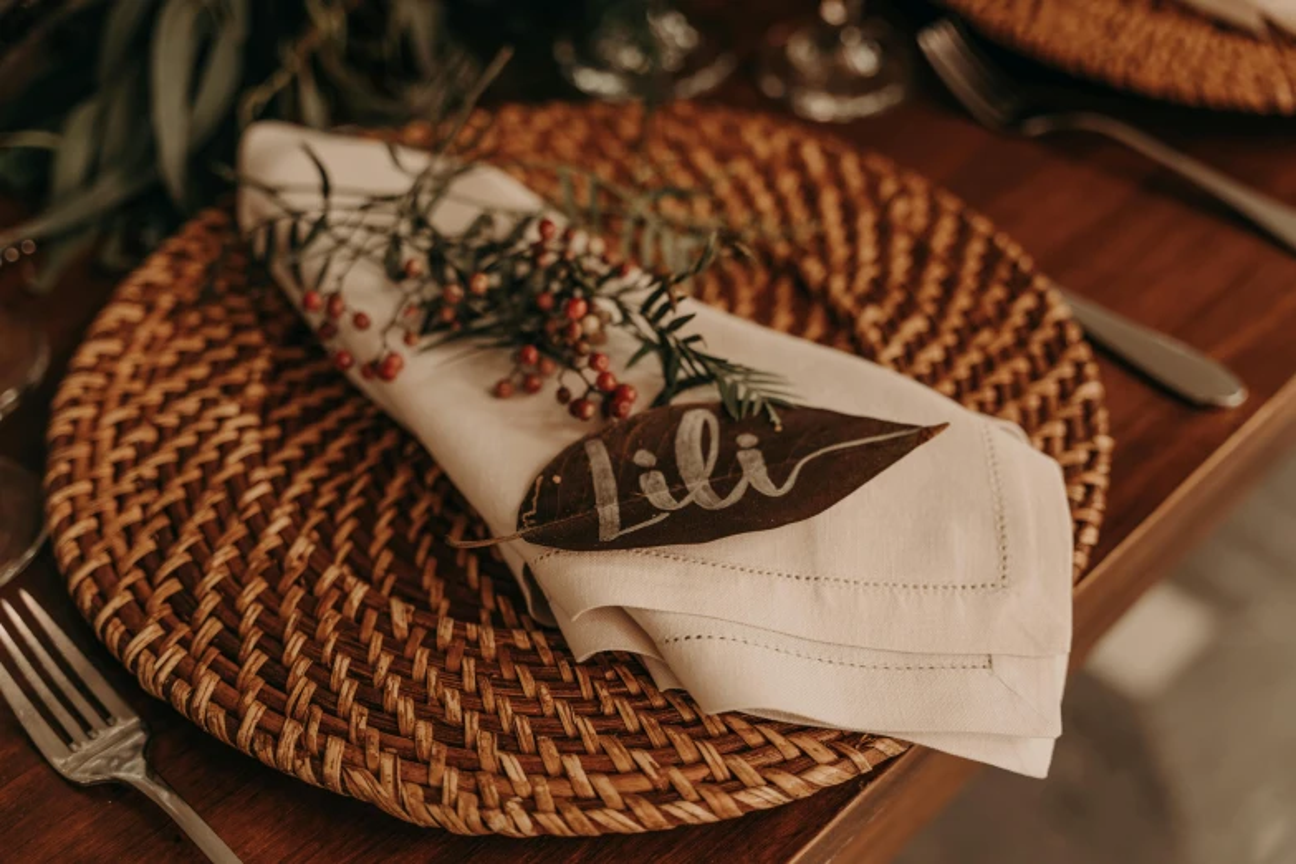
Along the camera's viewing axis, the white linen napkin is 0.475 metres out.
The round woven rattan placemat located at column 353, row 512 has a depth from the camera of 0.536 metres.
Seen from the camera, the cluster of berries lies at a depth of 0.534 metres.
Relative to the camera, the green foliage sprig located at column 515, row 288 sits at a depth of 0.545 metres.
Checking the silver knife against the surface at column 826, row 740, the one with less depth is the surface at column 826, row 740.
Looking through the camera, the surface at column 393, row 290 is about 0.562 metres away.
Of the surface at column 730, row 581 and the surface at column 917, row 297, the camera is farther from the surface at column 917, row 297.
